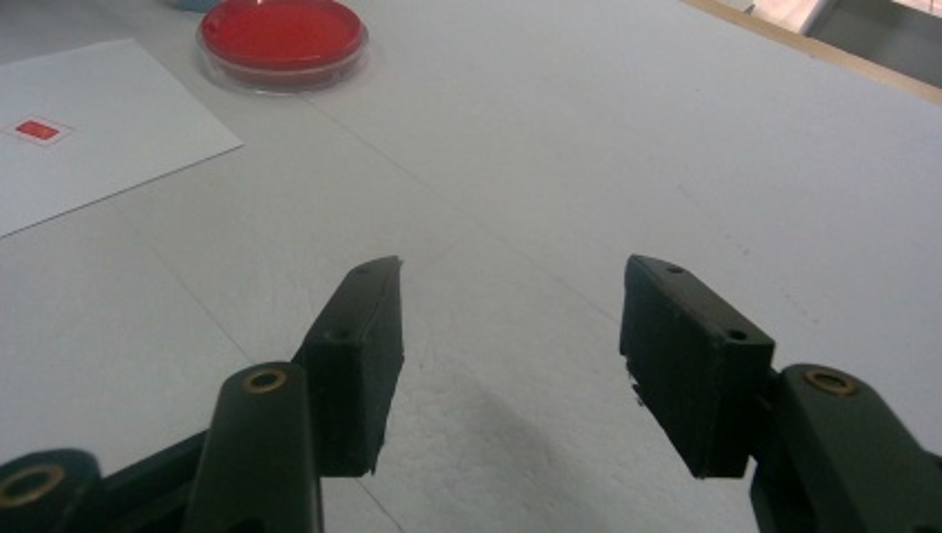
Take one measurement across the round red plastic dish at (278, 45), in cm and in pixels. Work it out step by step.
True size ~ 7.4 cm
Edges: (201, 45), (365, 45)
Apparent size = 365 - 201 = 164 px
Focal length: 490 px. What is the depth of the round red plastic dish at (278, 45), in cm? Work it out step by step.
Depth = focal length * true size / apparent size = 490 * 7.4 / 164 = 22.1 cm
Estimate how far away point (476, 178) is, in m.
0.203
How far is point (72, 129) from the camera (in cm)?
19.2
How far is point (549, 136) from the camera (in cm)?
23.0
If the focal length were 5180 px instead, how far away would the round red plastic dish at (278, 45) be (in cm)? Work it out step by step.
Depth = focal length * true size / apparent size = 5180 * 7.4 / 164 = 233.7 cm
